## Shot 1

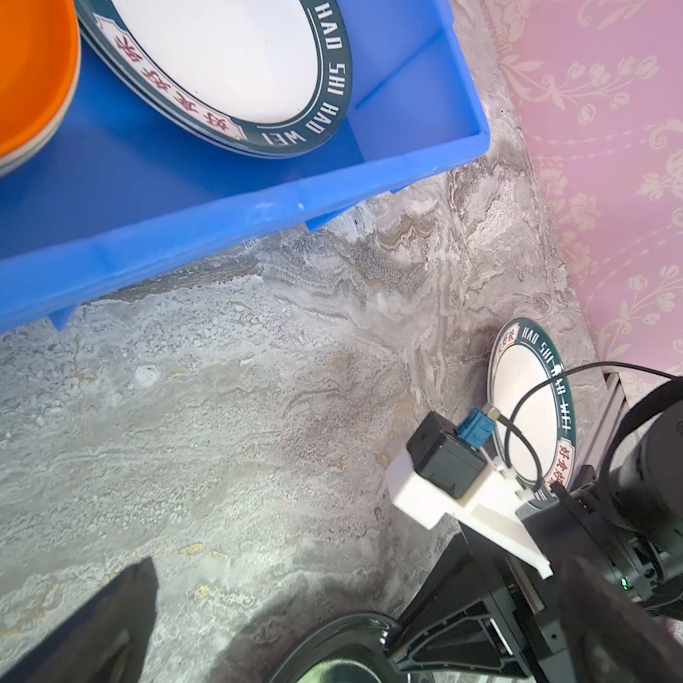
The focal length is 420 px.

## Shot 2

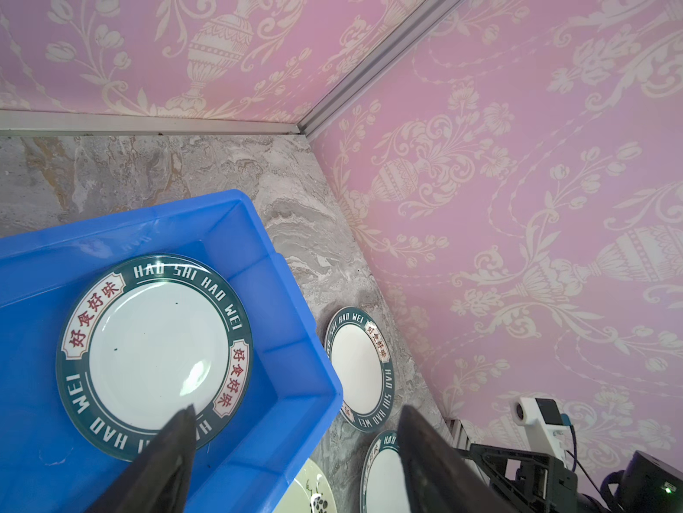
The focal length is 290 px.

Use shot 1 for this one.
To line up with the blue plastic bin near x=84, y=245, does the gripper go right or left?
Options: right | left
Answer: left
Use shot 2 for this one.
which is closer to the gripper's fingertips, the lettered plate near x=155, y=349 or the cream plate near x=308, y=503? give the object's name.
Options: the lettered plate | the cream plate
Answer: the lettered plate
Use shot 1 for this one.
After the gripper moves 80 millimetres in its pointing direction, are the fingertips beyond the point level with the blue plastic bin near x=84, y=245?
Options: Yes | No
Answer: Yes
